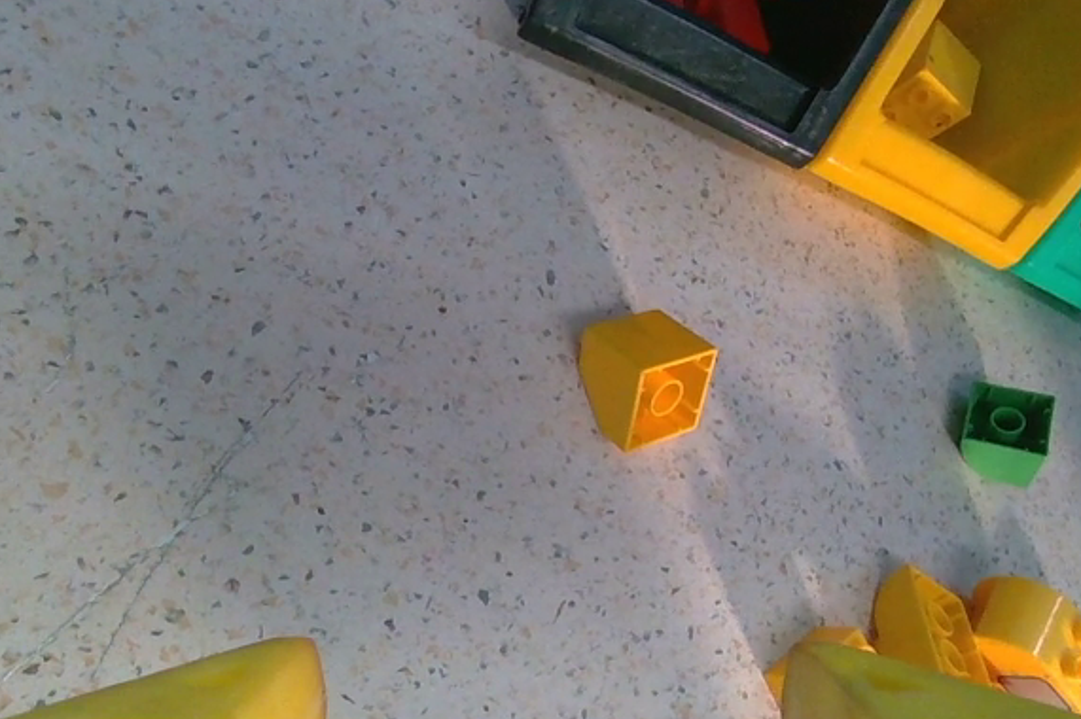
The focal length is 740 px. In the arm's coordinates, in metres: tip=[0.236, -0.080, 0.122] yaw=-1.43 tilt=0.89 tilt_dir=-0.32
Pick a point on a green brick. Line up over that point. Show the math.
Green brick: at (1010, 432)
Going straight down, the gripper lands at: (343, 654)
Error right in the image ≈ 0.265 m
Error up in the image ≈ 0.089 m
Image right, in the arm's axes = (cos(yaw), sin(yaw)) = (cos(-1.43), sin(-1.43)) = (0.140, -0.990)
Image up, in the arm's axes = (-sin(yaw), cos(yaw)) = (0.990, 0.140)
Move = error right × image right + error up × image up = 0.265 × (0.140, -0.990) + 0.089 × (0.990, 0.140) = (0.125, -0.250) m
Target = tip + move = (0.236, -0.080) + (0.125, -0.250) = (0.361, -0.330) m
Distance to move = √(0.125² + (-0.250)²) = 0.280 m
Lined up before the move (within 0.02 m)? 0.280 ≥ 0.02, so no
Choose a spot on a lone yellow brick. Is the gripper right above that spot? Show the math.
Lone yellow brick: at (650, 379)
Going straight down, the gripper lands at: (343, 654)
Error right in the image ≈ 0.081 m
Error up in the image ≈ 0.081 m
Image right, in the arm's axes = (cos(yaw), sin(yaw)) = (cos(-1.43), sin(-1.43)) = (0.140, -0.990)
Image up, in the arm's axes = (-sin(yaw), cos(yaw)) = (0.990, 0.140)
Move = error right × image right + error up × image up = 0.081 × (0.140, -0.990) + 0.081 × (0.990, 0.140) = (0.092, -0.069) m
Target = tip + move = (0.236, -0.080) + (0.092, -0.069) = (0.328, -0.149) m
Distance to move = √(0.092² + (-0.069)²) = 0.115 m
Lined up (within 0.02 m)? 0.115 ≥ 0.02, so no
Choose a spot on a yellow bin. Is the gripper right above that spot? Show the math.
Yellow bin: at (1053, 70)
Going straight down, the gripper lands at: (343, 654)
Error right in the image ≈ 0.264 m
Error up in the image ≈ 0.238 m
Image right, in the arm's axes = (cos(yaw), sin(yaw)) = (cos(-1.43), sin(-1.43)) = (0.140, -0.990)
Image up, in the arm's axes = (-sin(yaw), cos(yaw)) = (0.990, 0.140)
Move = error right × image right + error up × image up = 0.264 × (0.140, -0.990) + 0.238 × (0.990, 0.140) = (0.273, -0.228) m
Target = tip + move = (0.236, -0.080) + (0.273, -0.228) = (0.509, -0.308) m
Distance to move = √(0.273² + (-0.228)²) = 0.356 m
Lined up (within 0.02 m)? 0.356 ≥ 0.02, so no
